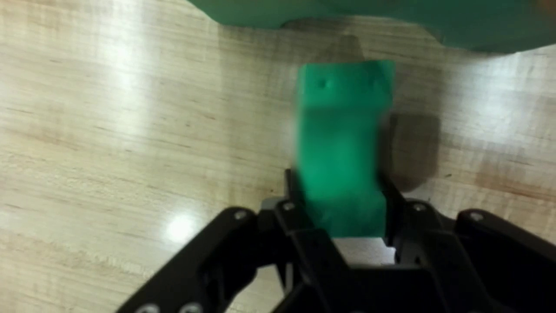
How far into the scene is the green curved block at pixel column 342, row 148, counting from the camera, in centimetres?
I'd say 13.5 centimetres.

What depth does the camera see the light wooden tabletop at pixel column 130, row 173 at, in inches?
Roughly 7.7 inches from the viewpoint.

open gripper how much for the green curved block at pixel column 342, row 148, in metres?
Probably around 0.035 metres.

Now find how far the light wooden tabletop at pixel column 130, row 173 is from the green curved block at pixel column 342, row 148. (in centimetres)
I'd say 13.3 centimetres.

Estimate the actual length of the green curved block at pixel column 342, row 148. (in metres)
Approximately 0.072 metres.

